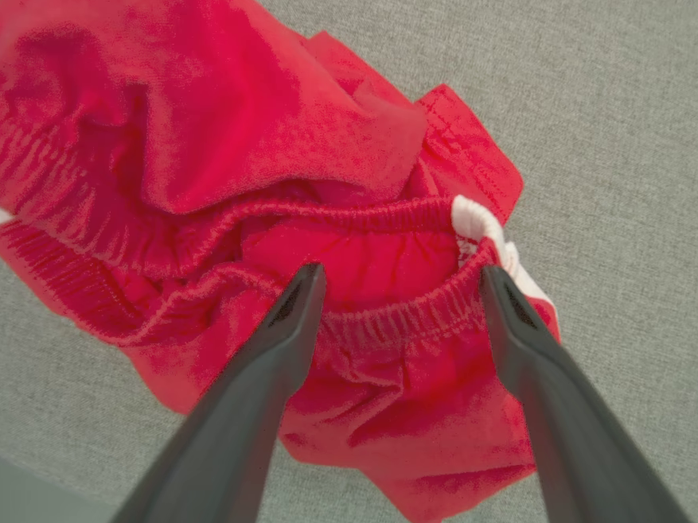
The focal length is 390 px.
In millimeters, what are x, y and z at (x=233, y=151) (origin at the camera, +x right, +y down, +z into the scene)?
(-34, -33, 118)

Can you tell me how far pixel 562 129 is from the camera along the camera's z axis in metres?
0.17

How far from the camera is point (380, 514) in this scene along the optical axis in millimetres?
164

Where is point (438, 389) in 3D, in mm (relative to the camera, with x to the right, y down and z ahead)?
(29, 41, 121)

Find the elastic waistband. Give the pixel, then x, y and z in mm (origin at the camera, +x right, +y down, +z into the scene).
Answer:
(391, 315), at (13, 16, 113)

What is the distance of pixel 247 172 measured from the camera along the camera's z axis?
117 mm

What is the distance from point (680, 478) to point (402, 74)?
227 mm

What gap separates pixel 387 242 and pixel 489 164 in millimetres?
66

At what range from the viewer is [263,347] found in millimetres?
79

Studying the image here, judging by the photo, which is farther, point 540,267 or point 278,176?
point 540,267

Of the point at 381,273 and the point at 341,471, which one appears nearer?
the point at 381,273

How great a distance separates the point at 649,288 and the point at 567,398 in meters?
0.14

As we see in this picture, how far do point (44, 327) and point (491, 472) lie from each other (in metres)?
0.19

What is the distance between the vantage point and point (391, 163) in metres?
0.12

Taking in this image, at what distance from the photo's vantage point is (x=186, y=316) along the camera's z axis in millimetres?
135

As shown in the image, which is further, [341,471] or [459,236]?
[341,471]

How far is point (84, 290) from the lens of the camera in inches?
5.44

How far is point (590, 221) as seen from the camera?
0.16 m
